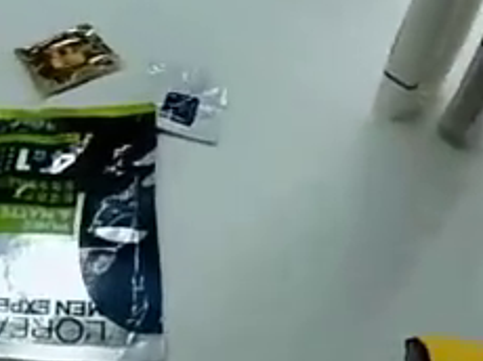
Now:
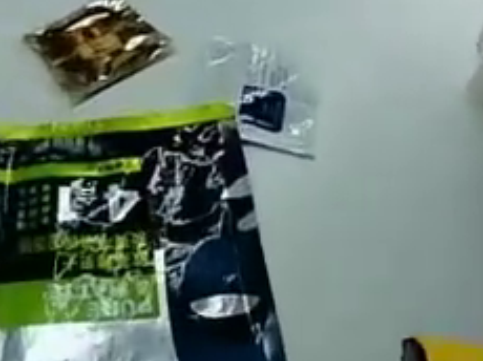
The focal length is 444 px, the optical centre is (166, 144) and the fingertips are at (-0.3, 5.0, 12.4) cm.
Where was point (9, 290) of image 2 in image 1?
out of view
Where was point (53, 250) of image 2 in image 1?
[8, 188]
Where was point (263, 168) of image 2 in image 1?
[170, 149]
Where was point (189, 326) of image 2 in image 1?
[92, 247]
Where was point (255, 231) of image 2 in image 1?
[152, 188]
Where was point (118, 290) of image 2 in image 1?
[47, 216]
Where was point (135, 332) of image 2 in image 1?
[53, 245]
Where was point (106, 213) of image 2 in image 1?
[49, 167]
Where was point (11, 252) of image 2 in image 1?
out of view
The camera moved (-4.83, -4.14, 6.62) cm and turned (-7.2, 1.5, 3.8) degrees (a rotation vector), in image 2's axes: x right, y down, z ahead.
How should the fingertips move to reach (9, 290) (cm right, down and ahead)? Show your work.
Match in image 1: out of view, so can't triangulate
Estimated depth ≈ 15.8 cm
Right of the camera ≈ -6.1 cm
Down from the camera ≈ 5.7 cm
Offset = (right, down, depth) − fingertips = (-6.1, 5.7, 15.8) − (-0.3, 5.0, 12.4) = (-5.8, 0.7, 3.4) cm
Between the fingers? no
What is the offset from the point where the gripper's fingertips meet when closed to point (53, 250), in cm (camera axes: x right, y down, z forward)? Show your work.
Match in image 1: (8, 188)
Lens distortion: small
Corrected for the turn = (8, 188) rotated by (7.2, -1.5, -3.8) degrees = (-3, 143)
Disparity in y = 143 − 250 = -107 px
Pixels from centre = 143 − 144 = -1 px
Depth = (focal length × move down − pixels from centre × move ahead) ÷ disparity = (444 × (-4.14) − (-1) × 6.62) ÷ (-107) = (-1838.16 − (-6.62)) ÷ (-107) = -1831.54 ÷ (-107) = 17.1 cm
Right of the camera ≈ -4.6 cm
Down from the camera ≈ 4.3 cm
Offset = (right, down, depth) − fingertips = (-4.6, 4.3, 17.1) − (-0.3, 5.0, 12.4) = (-4.3, -0.7, 4.7) cm
Between the fingers? no
